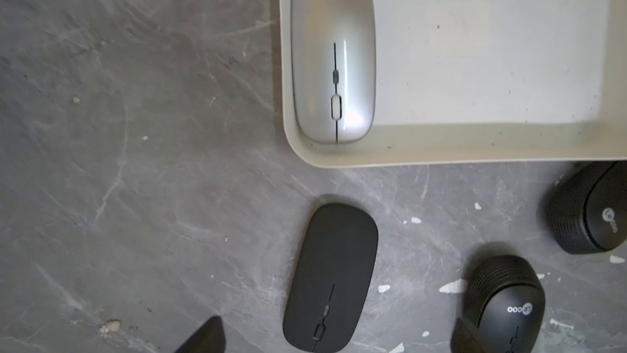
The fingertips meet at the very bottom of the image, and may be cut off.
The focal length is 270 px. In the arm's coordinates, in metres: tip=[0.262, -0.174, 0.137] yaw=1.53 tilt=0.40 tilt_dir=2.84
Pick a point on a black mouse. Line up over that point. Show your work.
Black mouse: at (335, 264)
Spot straight below the gripper: (316, 234)
Gap right in the image ≈ 0.015 m
Gap up in the image ≈ -0.021 m
Image right, in the arm's axes = (cos(yaw), sin(yaw)) = (cos(1.53), sin(1.53)) = (0.041, 0.999)
Image up, in the arm's axes = (-sin(yaw), cos(yaw)) = (-0.999, 0.041)
Move = gap right × image right + gap up × image up = 0.015 × (0.041, 0.999) + (-0.021) × (-0.999, 0.041) = (0.022, 0.014) m
Goal = tip + move = (0.262, -0.174) + (0.022, 0.014) = (0.284, -0.160) m
Length of the move = √(0.022² + 0.014²) = 0.026 m
Lined up already (within 0.02 m)? 0.026 ≥ 0.02, so no
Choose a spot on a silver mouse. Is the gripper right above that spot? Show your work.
Silver mouse: at (333, 14)
Spot straight below the gripper: (316, 234)
Gap right in the image ≈ 0.012 m
Gap up in the image ≈ 0.147 m
Image right, in the arm's axes = (cos(yaw), sin(yaw)) = (cos(1.53), sin(1.53)) = (0.041, 0.999)
Image up, in the arm's axes = (-sin(yaw), cos(yaw)) = (-0.999, 0.041)
Move = gap right × image right + gap up × image up = 0.012 × (0.041, 0.999) + 0.147 × (-0.999, 0.041) = (-0.146, 0.018) m
Goal = tip + move = (0.262, -0.174) + (-0.146, 0.018) = (0.116, -0.156) m
Length of the move = √((-0.146)² + 0.018²) = 0.147 m
Lined up (within 0.02 m)? 0.147 ≥ 0.02, so no
